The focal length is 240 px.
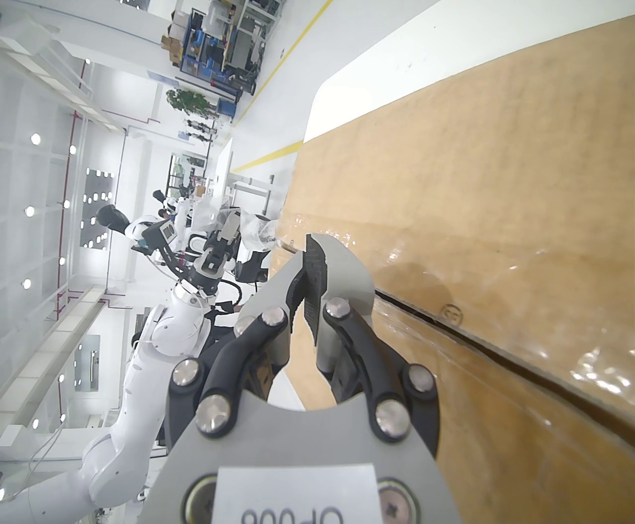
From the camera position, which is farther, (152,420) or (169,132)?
(169,132)

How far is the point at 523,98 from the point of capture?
8.3cm

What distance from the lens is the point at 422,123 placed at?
126mm

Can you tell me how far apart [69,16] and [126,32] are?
1.018m

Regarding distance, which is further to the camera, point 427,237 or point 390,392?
point 427,237

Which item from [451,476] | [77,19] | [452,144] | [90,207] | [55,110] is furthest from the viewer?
[90,207]

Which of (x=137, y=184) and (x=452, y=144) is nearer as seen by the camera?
(x=452, y=144)

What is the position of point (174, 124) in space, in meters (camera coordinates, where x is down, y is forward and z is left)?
(-3.387, 6.158, 3.528)

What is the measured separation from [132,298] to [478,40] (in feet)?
27.514

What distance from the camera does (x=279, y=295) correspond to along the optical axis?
0.099 m

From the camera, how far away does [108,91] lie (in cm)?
544.7

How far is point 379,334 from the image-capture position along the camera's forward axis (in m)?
0.134

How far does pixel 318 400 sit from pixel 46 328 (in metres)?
8.923

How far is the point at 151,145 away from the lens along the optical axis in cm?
632.6

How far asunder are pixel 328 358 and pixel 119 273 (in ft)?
27.624

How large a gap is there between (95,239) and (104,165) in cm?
206.1

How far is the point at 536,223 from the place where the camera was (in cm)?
7.4

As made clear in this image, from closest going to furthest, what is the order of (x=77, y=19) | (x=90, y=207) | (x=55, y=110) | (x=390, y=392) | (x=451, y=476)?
(x=390, y=392)
(x=451, y=476)
(x=77, y=19)
(x=55, y=110)
(x=90, y=207)

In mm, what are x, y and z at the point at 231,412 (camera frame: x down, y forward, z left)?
(39, 57, 19)

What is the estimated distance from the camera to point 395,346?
0.404ft

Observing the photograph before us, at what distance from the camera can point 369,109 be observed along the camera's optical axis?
41.8 cm

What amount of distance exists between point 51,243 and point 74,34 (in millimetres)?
4892

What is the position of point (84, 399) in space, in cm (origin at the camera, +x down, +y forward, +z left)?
(414.3, 615.1, 624.7)
